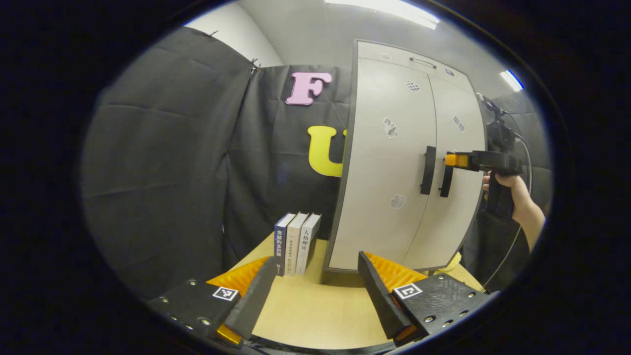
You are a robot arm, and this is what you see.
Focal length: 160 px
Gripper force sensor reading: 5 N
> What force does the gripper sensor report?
The gripper force sensor reports 5 N.
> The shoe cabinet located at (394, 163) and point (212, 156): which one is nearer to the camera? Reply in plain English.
When the shoe cabinet located at (394, 163) and point (212, 156) are compared by distance to the camera, the closer is the shoe cabinet located at (394, 163).
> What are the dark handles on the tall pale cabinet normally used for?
They are used for pulling the cabinet doors open and closed.
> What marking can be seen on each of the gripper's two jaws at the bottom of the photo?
Each one has a small square black-and-white marker on it.
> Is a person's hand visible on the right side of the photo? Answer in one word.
Yes
